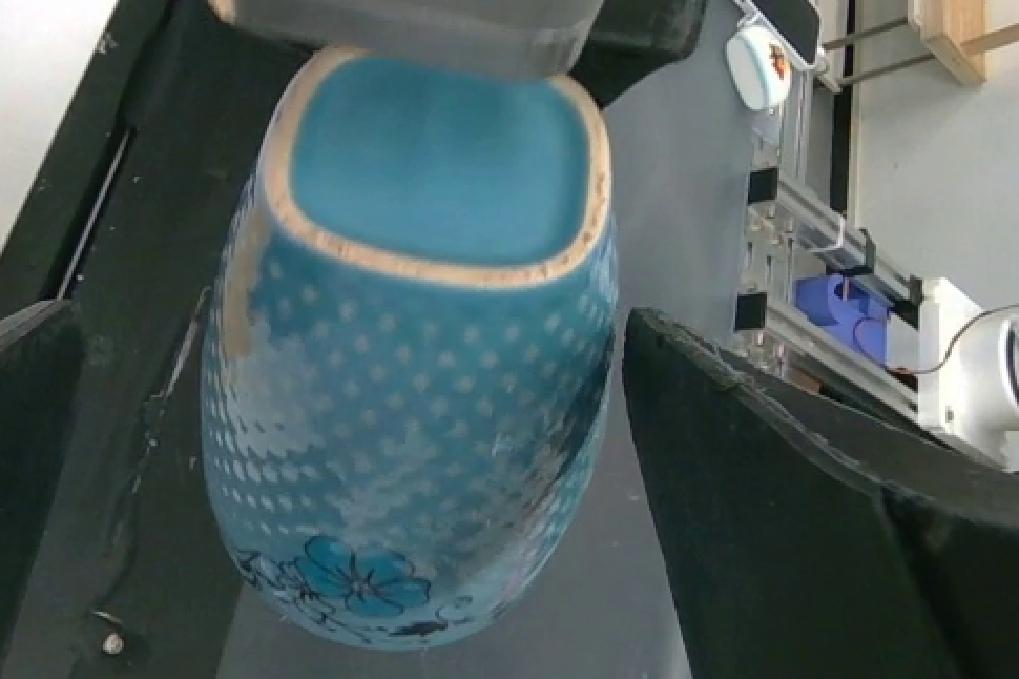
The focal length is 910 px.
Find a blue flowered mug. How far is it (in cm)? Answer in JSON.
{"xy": [417, 286], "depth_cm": 11.8}
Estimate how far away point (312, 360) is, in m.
0.13
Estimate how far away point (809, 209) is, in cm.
80.7
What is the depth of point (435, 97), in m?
0.13
